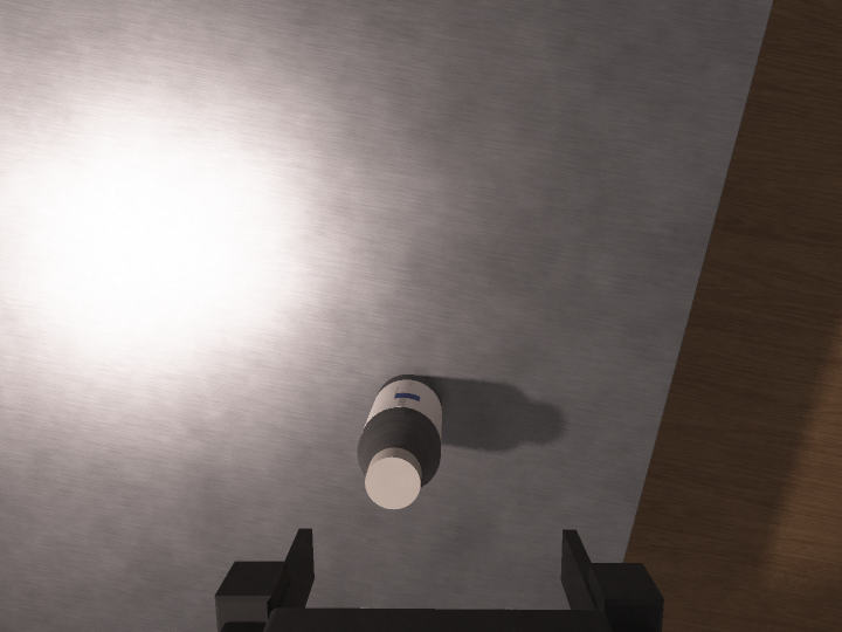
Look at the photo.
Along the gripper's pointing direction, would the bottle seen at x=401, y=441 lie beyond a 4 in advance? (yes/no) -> yes
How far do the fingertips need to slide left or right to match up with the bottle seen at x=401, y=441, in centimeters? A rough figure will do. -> 2 cm to the left
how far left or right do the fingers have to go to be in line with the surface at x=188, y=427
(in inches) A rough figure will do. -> 8 in to the left
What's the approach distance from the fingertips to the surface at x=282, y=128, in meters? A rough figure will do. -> 0.24 m
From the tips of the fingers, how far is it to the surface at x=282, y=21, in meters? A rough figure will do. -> 0.36 m
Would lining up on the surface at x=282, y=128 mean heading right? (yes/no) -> no
